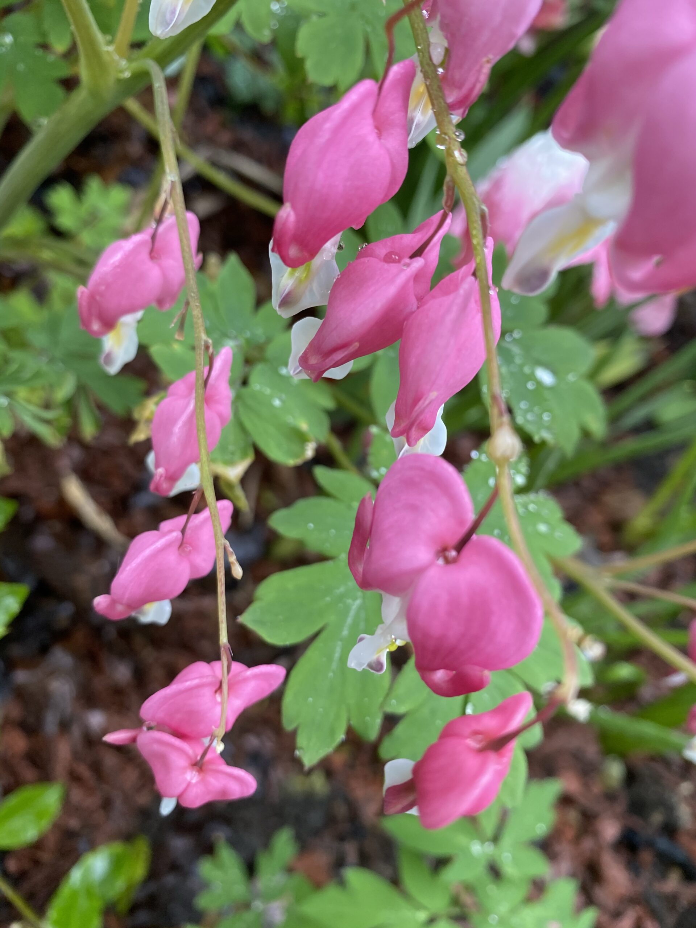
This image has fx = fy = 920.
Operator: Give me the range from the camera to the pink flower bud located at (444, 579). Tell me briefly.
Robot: It's roughly 10.3 centimeters from the lens.
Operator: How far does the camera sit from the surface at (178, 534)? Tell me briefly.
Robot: It's 13.2 centimeters away.
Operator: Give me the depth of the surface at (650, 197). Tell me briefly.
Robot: Estimated at 9.5 centimeters.
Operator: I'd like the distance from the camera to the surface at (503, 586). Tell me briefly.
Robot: 10.1 centimeters or so.
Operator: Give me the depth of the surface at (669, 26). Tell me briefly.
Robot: Roughly 9.7 centimeters.
